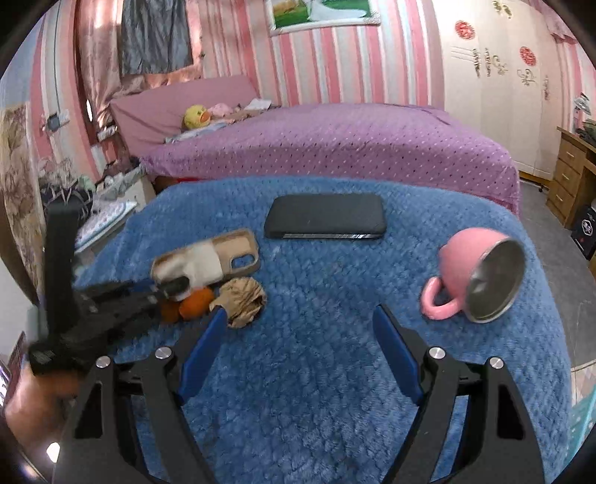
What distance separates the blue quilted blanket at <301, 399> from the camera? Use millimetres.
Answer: 136 mm, roughly.
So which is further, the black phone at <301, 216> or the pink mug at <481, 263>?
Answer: That would be the black phone.
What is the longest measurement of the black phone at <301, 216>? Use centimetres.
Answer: Around 15.0 cm, longest side.
